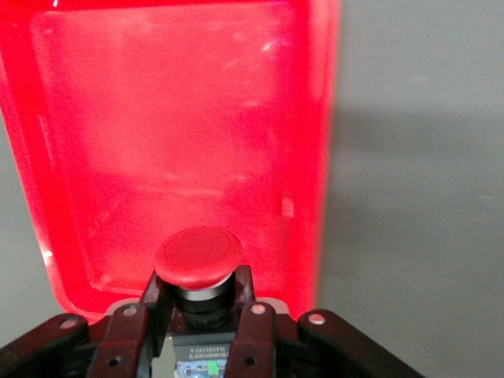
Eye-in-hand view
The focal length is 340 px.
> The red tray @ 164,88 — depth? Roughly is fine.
approximately 284 mm
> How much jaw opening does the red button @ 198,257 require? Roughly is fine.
approximately 35 mm
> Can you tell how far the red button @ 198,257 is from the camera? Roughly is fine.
approximately 137 mm
